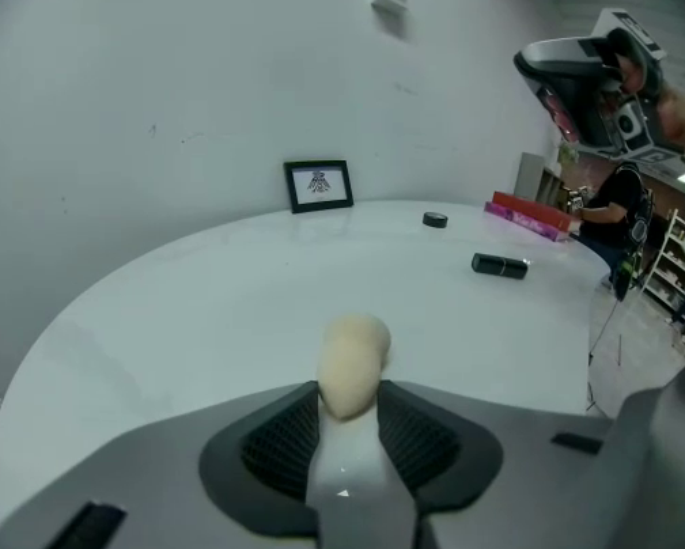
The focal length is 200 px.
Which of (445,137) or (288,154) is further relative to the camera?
(445,137)

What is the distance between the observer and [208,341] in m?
0.14

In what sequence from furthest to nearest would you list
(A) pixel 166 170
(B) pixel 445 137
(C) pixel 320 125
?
(B) pixel 445 137 → (C) pixel 320 125 → (A) pixel 166 170

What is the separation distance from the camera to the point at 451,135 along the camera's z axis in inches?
22.98

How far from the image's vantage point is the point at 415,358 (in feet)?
0.45

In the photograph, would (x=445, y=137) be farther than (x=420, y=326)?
Yes

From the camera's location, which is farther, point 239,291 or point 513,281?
point 513,281

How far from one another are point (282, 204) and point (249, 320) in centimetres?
35.9

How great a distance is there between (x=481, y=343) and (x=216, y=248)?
1.172 feet

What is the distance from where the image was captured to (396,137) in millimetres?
506

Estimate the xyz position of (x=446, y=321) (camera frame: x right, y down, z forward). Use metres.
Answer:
(0.092, 0.041, 0.167)

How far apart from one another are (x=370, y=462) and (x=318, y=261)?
20.9cm

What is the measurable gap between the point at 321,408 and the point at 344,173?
19.31 inches

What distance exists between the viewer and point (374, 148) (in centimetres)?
49.5

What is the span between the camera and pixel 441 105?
0.51m

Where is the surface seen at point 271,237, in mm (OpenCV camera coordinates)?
(-116, -61, 321)

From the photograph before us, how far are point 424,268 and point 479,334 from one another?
110 mm

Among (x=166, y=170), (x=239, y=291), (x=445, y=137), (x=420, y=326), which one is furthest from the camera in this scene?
(x=445, y=137)

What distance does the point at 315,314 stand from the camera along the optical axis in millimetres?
173

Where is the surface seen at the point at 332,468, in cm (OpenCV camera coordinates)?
(-0.6, 10.8, 8.7)

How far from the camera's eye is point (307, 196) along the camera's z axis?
17.46 inches

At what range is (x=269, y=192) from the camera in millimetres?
431

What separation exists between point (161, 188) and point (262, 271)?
12.91 inches
